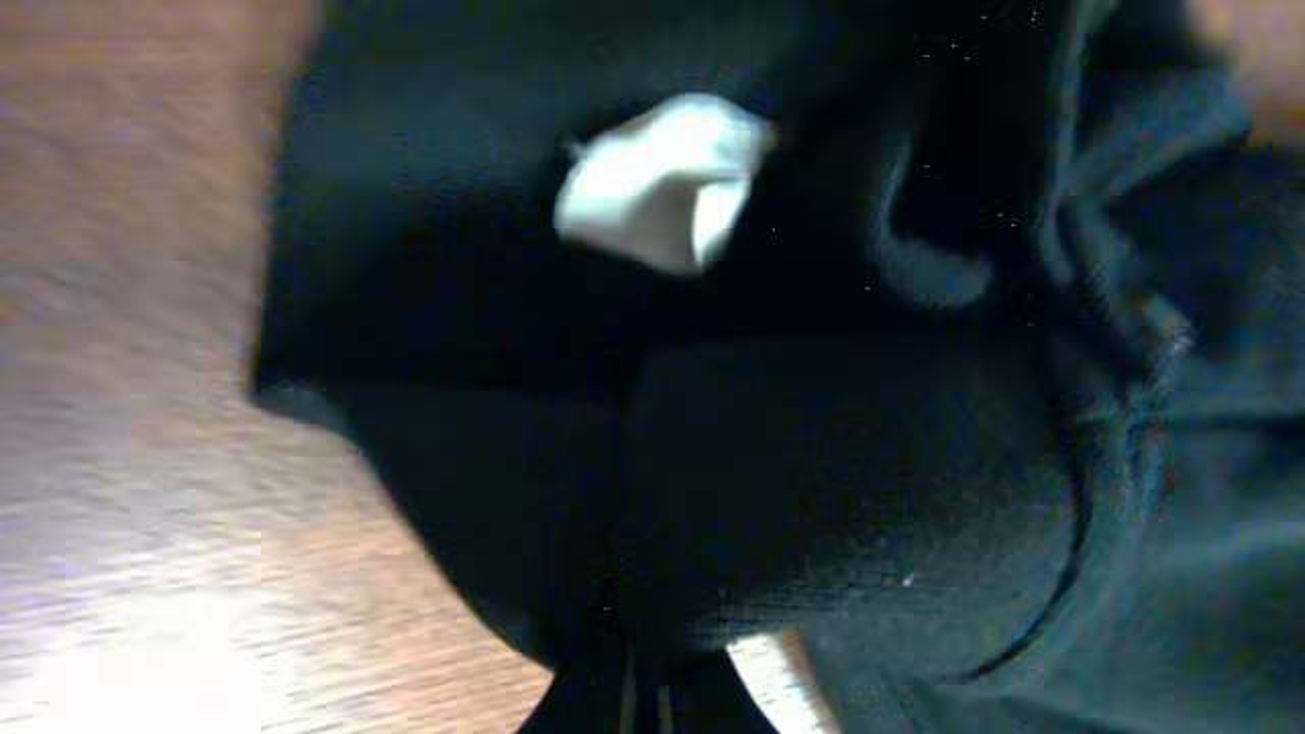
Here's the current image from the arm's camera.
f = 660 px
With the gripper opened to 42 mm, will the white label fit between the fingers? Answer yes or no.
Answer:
Yes.
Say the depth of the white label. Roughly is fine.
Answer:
Around 110 mm.
